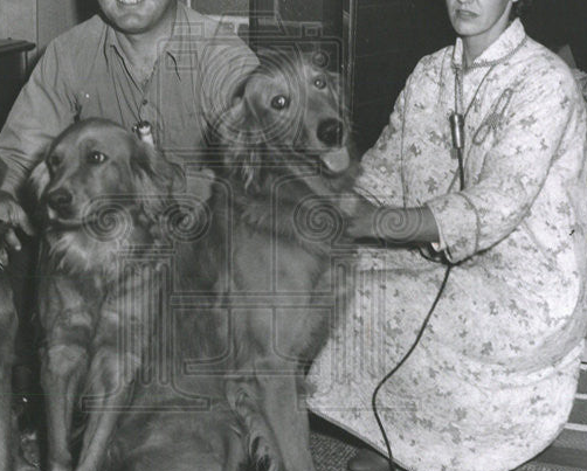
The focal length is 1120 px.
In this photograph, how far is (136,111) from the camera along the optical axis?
7.60ft

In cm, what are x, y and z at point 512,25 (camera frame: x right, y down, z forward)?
(44, -42, 225)

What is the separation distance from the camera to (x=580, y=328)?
2.35 metres

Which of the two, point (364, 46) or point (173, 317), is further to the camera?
point (364, 46)

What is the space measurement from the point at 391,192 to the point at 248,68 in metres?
0.42

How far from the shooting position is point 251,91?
6.77 ft

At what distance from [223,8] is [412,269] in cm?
76

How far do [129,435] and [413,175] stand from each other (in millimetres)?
799

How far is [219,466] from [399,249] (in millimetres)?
564

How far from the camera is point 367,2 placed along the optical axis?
2535mm

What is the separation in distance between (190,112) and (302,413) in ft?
2.11

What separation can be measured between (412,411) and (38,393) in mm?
773

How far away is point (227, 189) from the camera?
205 cm

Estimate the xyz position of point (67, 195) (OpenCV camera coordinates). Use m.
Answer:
(-0.39, -0.07, 1.92)

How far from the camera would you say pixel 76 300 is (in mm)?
1960

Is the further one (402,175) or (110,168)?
(402,175)

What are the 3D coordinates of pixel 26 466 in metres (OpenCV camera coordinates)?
(-0.54, 0.47, 2.25)

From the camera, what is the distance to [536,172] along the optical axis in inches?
84.6

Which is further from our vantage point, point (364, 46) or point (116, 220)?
point (364, 46)

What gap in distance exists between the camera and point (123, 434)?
2040 mm

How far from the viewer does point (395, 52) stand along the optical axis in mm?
2548
